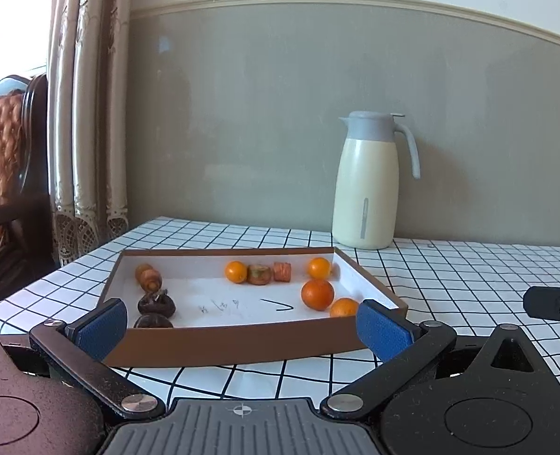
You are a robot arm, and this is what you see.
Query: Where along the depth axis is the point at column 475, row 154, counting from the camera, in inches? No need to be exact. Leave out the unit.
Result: 29
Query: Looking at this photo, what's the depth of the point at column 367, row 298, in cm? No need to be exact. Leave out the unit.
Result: 46
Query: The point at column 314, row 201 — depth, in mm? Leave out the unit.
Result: 827
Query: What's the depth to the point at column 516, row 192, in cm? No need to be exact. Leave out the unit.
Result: 75
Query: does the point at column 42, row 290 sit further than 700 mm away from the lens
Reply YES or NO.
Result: NO
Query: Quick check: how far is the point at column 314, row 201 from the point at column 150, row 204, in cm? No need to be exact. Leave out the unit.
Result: 42
